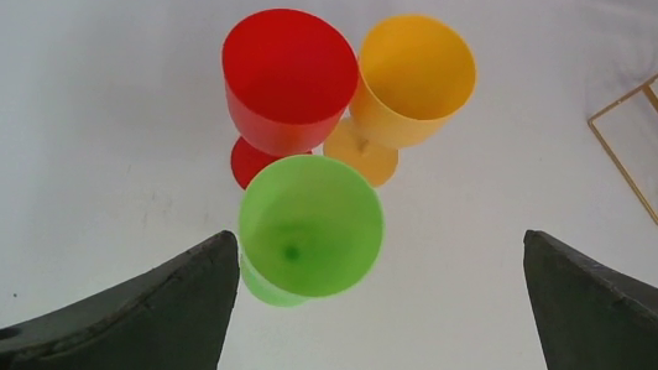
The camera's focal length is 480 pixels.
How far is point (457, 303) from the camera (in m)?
0.455
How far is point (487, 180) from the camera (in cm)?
50.4
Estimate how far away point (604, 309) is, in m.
0.096
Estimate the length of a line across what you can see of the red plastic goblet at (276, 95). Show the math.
Real size ~ 7.8 cm
Endpoints: (228, 100), (355, 89)
Size in pixels = sqrt((355 - 228)**2 + (100 - 89)**2) = 127 px
